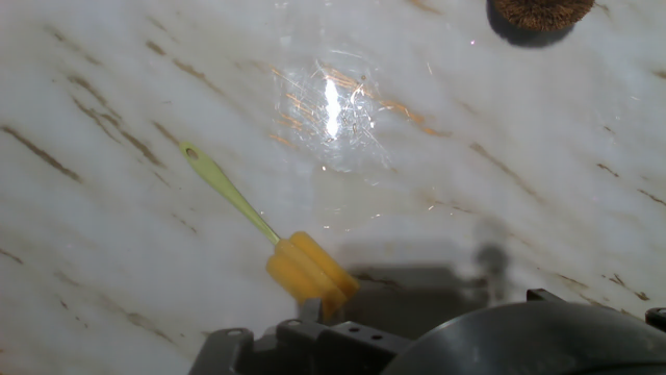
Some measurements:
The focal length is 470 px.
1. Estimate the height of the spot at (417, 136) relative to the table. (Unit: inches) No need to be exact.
0 in.
